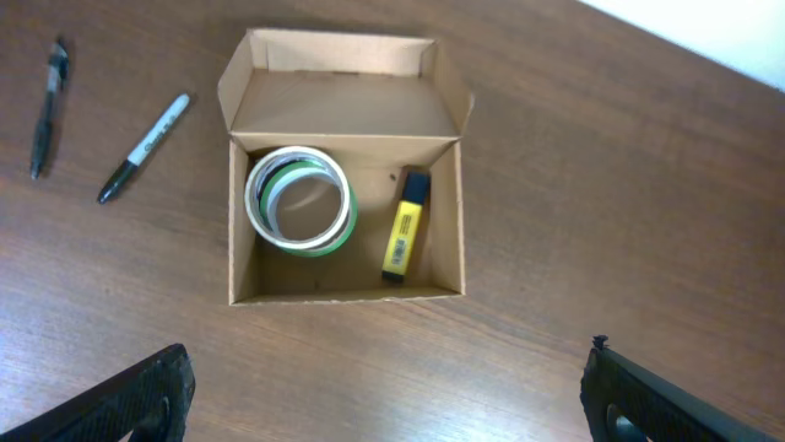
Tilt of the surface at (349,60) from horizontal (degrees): 44
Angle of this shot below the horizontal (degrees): 81
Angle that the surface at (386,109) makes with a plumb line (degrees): 46
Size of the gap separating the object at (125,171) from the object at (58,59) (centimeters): 5.9
